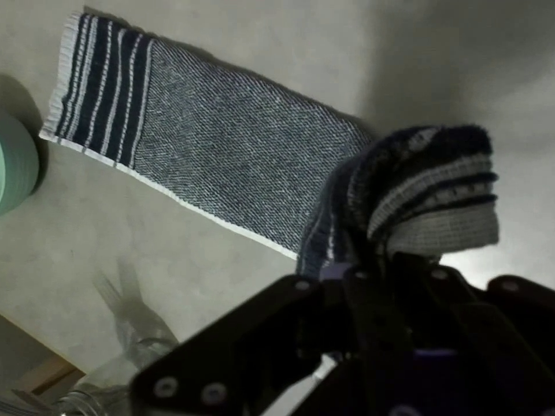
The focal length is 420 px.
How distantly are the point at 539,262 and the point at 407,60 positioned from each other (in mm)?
209

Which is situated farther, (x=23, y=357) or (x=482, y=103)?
(x=23, y=357)

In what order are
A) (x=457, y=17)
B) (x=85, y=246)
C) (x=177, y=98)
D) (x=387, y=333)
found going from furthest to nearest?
(x=85, y=246) → (x=177, y=98) → (x=457, y=17) → (x=387, y=333)

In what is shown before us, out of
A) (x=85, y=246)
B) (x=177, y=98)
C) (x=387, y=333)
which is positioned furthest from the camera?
(x=85, y=246)

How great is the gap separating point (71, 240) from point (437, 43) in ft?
1.633

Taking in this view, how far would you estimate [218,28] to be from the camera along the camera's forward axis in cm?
43.9

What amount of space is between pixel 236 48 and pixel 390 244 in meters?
0.345

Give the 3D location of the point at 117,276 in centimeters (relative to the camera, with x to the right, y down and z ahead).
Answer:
(-20.3, 8.7, 55.4)

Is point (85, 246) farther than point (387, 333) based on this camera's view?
Yes

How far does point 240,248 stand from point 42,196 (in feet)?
0.977

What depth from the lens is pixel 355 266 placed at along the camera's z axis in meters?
0.135

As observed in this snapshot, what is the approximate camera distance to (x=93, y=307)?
58.1 cm

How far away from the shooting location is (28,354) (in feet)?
2.051

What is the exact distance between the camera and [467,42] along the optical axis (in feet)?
1.140

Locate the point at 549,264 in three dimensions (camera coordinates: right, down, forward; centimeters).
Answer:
(23.3, 4.8, 35.0)

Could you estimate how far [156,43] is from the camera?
1.505 ft

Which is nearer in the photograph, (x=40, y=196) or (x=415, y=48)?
(x=415, y=48)

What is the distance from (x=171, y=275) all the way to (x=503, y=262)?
36.2 centimetres

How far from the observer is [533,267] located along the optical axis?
1.163ft

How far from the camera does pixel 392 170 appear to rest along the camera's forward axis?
0.496 ft

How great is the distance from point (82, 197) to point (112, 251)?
3.09 inches

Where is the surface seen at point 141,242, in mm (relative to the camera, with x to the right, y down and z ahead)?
(-164, 43, 529)

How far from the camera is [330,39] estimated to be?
1.290 feet
